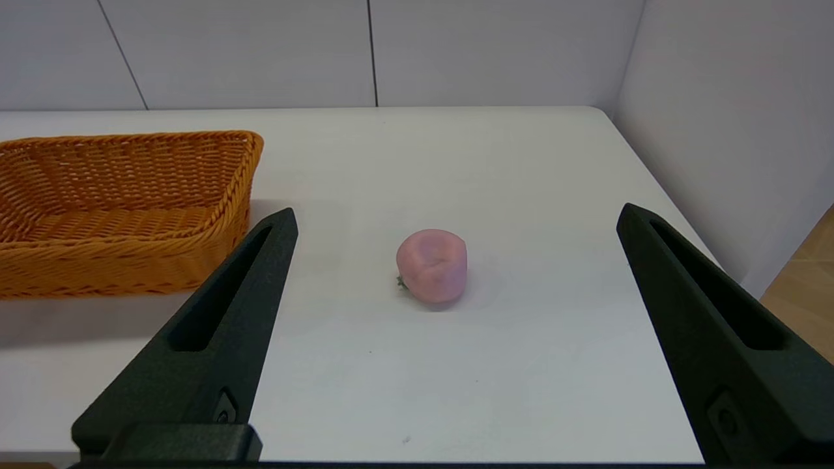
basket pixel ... <124, 208>
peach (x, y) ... <432, 265>
